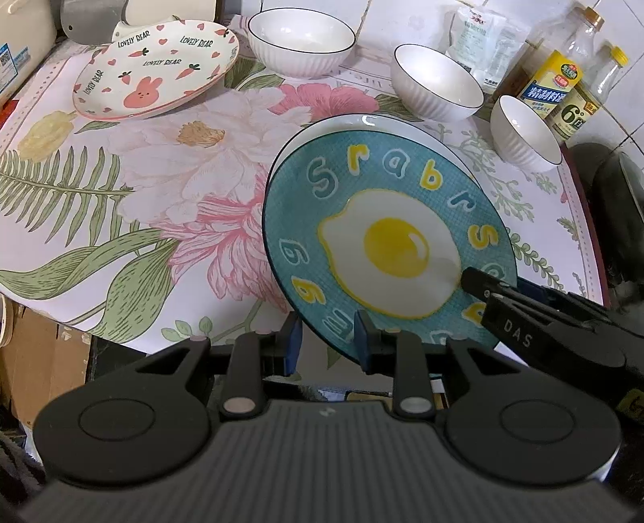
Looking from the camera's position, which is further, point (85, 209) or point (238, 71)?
point (238, 71)

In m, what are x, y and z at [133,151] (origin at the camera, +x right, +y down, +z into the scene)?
(-0.183, -0.095, 0.234)

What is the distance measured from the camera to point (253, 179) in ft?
0.82

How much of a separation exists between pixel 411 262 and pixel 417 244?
1.7cm

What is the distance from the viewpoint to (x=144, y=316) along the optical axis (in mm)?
188

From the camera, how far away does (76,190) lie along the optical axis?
20.6 cm

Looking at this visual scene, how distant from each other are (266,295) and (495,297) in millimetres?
154

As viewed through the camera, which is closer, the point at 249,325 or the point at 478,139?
the point at 249,325

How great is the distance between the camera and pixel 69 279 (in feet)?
0.59

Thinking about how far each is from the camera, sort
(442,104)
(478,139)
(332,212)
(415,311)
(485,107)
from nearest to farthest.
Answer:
(415,311) → (332,212) → (442,104) → (478,139) → (485,107)

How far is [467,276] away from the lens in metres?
0.20

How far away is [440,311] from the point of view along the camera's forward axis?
201 mm

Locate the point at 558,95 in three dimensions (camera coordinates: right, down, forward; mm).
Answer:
(370, -246, 318)

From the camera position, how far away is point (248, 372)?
0.07 m

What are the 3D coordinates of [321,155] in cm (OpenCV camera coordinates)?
(-0.3, -7.3, 22.4)

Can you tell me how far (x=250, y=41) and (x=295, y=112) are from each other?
3.85 inches

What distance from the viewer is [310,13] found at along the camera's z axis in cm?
28.9

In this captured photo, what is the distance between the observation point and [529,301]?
135mm

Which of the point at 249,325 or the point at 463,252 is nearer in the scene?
the point at 249,325

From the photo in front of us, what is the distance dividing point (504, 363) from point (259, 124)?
0.28 m

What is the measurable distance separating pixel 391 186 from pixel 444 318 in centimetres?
11.6

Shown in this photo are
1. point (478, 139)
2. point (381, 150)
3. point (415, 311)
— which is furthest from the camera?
point (478, 139)

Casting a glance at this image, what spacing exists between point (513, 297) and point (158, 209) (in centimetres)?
26.4
